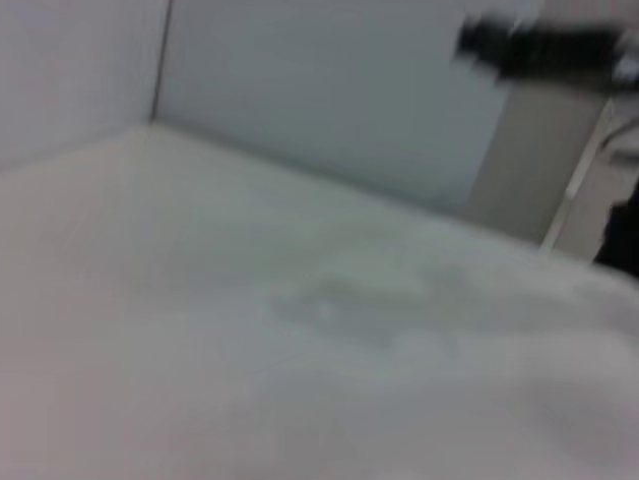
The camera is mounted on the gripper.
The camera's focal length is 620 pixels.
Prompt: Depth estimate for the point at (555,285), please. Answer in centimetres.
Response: Approx. 58.8 centimetres

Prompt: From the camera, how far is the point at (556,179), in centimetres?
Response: Approx. 144.9 centimetres

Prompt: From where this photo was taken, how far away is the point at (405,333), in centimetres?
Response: Approx. 43.8 centimetres

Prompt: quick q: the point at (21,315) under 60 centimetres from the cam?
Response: Yes

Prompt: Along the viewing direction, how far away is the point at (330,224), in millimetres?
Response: Approx. 595 millimetres

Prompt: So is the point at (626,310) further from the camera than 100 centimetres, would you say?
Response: No

